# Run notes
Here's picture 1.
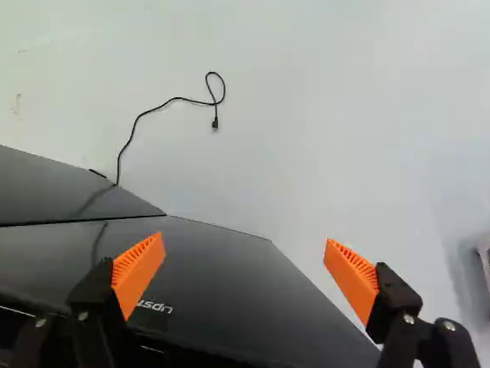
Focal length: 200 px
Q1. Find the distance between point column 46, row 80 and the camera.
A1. 1.01 m.

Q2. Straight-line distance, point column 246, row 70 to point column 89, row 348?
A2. 1.14 m.

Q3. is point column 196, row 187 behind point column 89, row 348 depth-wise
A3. Yes.

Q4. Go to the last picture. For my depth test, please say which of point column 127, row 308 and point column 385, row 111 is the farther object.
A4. Point column 385, row 111.

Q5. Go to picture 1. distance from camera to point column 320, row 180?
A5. 0.97 m.

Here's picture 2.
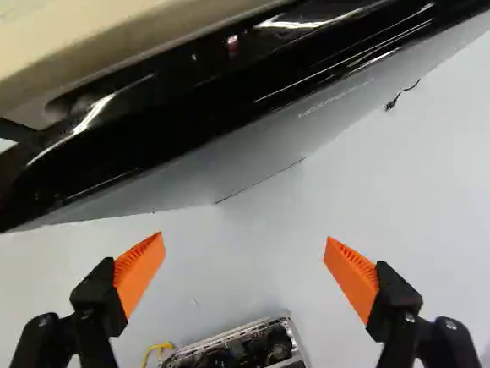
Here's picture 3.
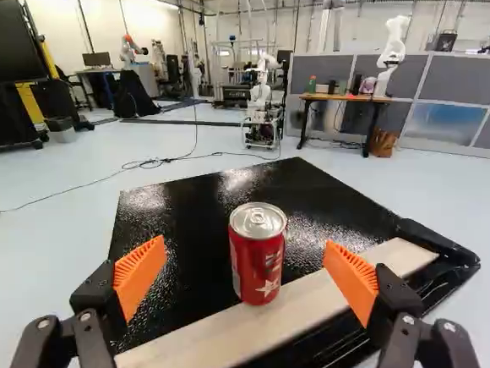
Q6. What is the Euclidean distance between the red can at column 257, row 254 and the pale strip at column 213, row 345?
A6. 0.10 m.

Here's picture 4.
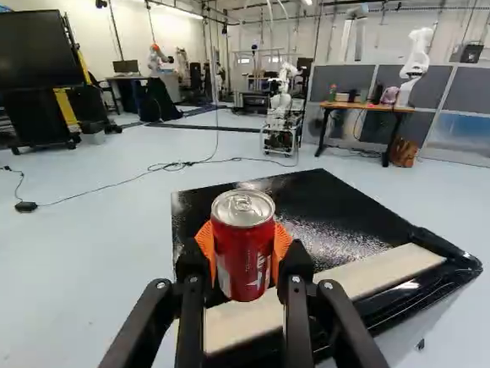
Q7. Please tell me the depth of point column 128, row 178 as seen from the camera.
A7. 2.38 m.

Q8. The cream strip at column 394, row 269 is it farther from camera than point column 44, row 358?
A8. No.

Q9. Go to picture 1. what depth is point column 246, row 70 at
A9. 1.03 m.

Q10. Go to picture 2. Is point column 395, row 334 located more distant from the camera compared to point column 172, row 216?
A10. No.

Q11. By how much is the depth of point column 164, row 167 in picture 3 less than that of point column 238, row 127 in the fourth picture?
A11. 2.16 m.

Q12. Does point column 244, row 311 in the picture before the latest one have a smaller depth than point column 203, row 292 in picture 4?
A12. No.

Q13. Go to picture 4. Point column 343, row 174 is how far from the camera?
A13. 2.55 m.

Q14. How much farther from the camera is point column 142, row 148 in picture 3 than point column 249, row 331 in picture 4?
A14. 2.84 m.

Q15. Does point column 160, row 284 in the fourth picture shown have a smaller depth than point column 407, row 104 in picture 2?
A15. Yes.

